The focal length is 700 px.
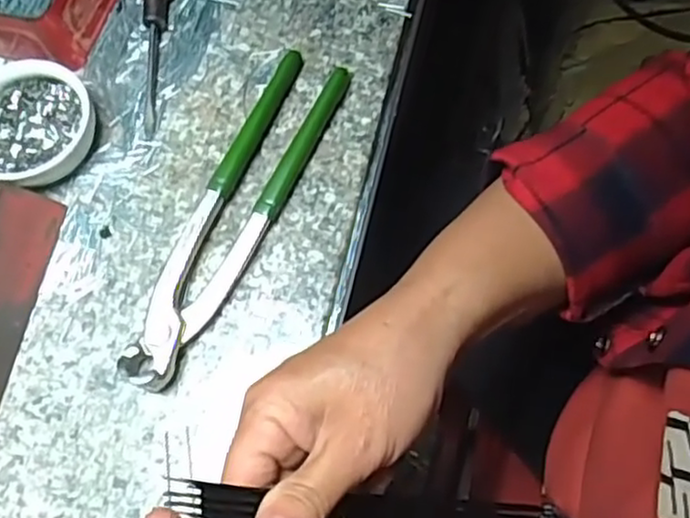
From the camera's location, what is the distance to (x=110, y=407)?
353 millimetres

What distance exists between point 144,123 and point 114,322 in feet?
0.384

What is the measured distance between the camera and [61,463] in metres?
0.345

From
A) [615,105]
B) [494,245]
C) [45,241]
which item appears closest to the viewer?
[494,245]

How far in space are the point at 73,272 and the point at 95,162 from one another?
65 millimetres

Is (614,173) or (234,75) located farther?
(234,75)

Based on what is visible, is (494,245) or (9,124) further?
(9,124)

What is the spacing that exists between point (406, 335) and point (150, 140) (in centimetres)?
20.7

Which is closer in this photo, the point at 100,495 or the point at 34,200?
the point at 100,495

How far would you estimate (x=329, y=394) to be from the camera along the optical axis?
0.276 metres

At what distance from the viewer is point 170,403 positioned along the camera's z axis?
35.0cm

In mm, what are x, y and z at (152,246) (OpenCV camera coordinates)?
(-103, -7, 380)

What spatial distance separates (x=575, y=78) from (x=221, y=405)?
956mm

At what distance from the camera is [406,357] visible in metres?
0.279

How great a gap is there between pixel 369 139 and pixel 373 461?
0.618 ft

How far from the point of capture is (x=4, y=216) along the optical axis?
37.0 centimetres

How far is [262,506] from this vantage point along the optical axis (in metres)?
0.264

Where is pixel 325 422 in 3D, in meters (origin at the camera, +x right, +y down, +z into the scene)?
(-0.007, 0.063, 0.276)

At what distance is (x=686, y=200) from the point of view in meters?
0.338

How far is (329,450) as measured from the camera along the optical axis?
0.887 ft

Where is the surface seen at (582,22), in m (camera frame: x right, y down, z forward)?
(0.402, -0.399, 1.153)

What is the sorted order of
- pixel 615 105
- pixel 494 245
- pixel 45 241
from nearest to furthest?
pixel 494 245 → pixel 615 105 → pixel 45 241

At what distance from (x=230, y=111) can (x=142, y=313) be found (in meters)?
0.125
